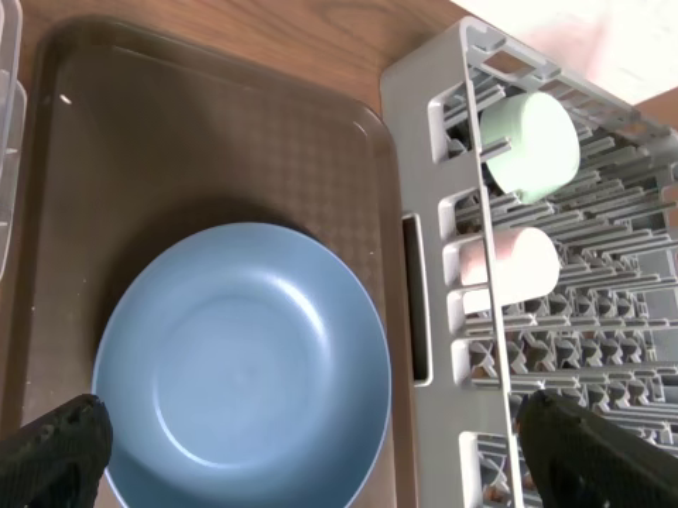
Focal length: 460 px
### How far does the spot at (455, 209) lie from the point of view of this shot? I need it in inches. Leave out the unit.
15.7

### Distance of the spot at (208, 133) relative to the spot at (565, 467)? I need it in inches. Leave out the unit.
12.9

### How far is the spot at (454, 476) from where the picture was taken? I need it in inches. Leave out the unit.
14.3

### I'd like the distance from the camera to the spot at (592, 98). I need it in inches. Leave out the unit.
21.8

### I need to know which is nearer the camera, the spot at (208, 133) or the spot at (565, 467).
spot at (565, 467)

